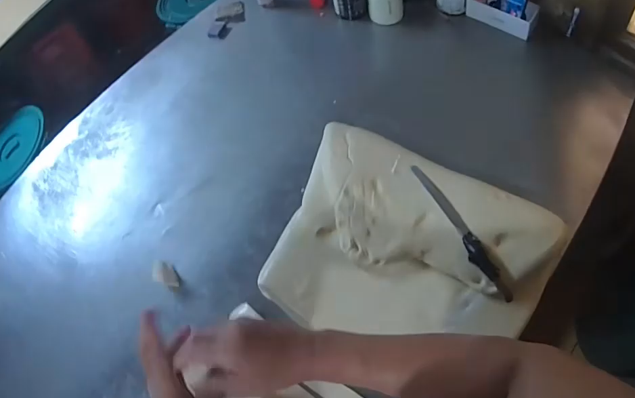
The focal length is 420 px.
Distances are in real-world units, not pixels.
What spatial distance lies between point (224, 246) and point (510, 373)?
588 mm

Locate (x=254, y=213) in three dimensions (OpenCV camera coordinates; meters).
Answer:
(-0.125, 0.030, 0.827)

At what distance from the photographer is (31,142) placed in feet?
4.791

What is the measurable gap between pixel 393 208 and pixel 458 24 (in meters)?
0.598

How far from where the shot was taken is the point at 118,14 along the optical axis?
6.414 ft

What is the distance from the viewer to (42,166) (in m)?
0.975

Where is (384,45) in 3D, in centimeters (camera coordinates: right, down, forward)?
(17.2, -39.4, 101.2)

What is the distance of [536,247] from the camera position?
622mm

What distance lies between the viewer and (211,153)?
2.994 ft

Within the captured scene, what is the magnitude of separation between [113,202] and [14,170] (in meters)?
0.968

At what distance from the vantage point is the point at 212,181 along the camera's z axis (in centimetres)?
87.8

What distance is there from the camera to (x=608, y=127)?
2.628 feet

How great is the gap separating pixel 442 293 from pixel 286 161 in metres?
0.422

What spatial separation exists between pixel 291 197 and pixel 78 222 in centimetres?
52.2

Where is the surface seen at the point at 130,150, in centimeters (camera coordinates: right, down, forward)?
(-46.1, -11.3, 95.1)

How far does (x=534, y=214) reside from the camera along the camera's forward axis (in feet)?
2.153

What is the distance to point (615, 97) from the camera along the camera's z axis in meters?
0.830
